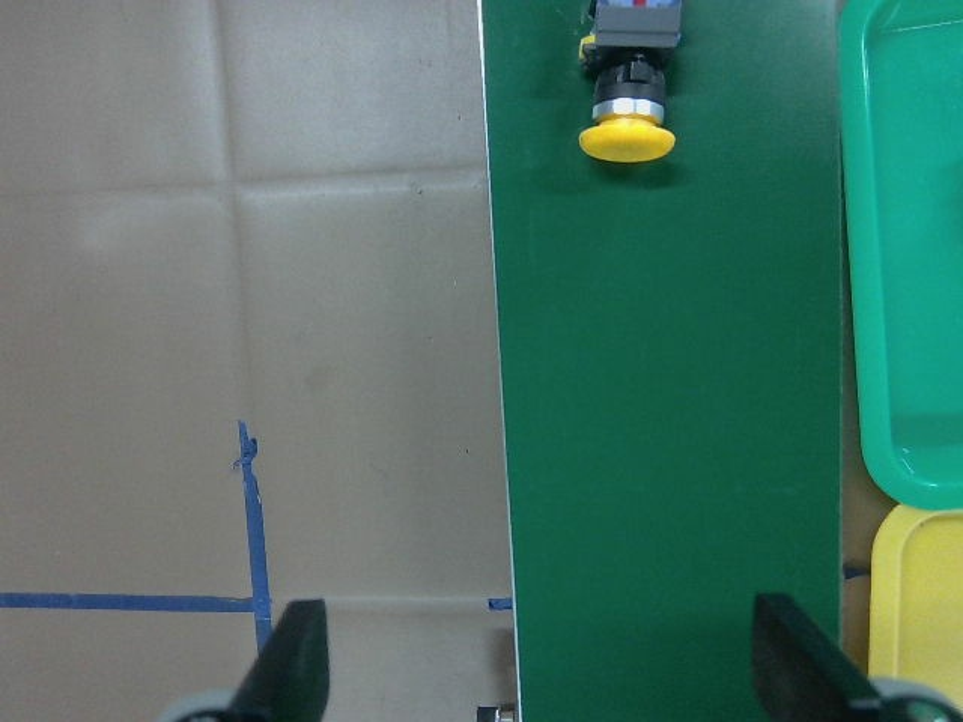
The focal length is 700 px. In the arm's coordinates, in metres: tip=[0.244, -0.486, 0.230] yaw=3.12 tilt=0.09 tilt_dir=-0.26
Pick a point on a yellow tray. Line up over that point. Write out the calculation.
Yellow tray: pixel (918, 549)
Spot straight below the gripper: (544, 463)
Gap right in the picture ≈ 0.200 m
Gap up in the picture ≈ -0.061 m
Picture right, in the arm's axes = (cos(yaw), sin(yaw)) = (cos(3.12), sin(3.12)) = (-1.000, 0.022)
Picture up, in the arm's axes = (-sin(yaw), cos(yaw)) = (-0.022, -1.000)
Move = gap right × picture right + gap up × picture up = 0.200 × (-1.000, 0.022) + (-0.061) × (-0.022, -1.000) = (-0.199, 0.065) m
Goal = tip + move = (0.244, -0.486) + (-0.199, 0.065) = (0.045, -0.421) m
Length of the move = √((-0.199)² + 0.065²) = 0.209 m
Lined up before the move (within 0.02 m)? 0.209 ≥ 0.02, so no
